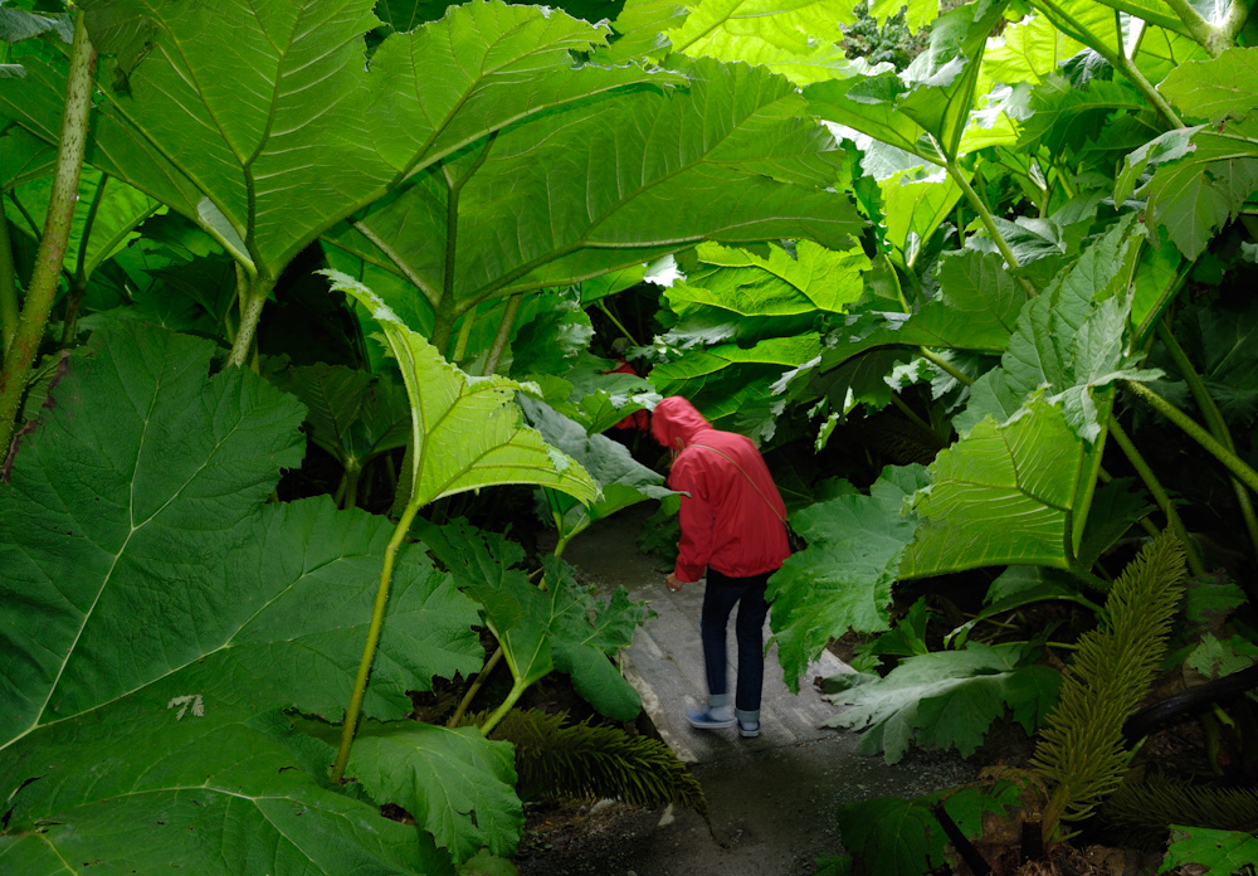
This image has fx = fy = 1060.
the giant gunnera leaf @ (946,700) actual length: 0.9 m
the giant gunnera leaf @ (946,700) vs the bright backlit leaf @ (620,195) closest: the bright backlit leaf
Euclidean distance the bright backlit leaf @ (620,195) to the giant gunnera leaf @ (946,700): 2.3 m
